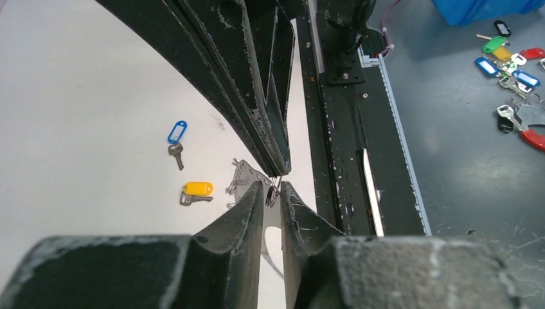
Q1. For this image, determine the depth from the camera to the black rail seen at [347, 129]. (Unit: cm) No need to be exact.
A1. Looks like 48 cm.

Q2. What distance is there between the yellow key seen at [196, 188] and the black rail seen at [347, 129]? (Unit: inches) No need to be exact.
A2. roughly 11 in

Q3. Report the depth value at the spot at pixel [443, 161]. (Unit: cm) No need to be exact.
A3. I'd estimate 45 cm.

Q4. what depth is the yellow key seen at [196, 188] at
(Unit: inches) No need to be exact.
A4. Estimated at 18 in.

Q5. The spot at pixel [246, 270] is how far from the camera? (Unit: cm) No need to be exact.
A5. Looks like 7 cm.

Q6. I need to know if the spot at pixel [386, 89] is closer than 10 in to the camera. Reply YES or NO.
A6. NO

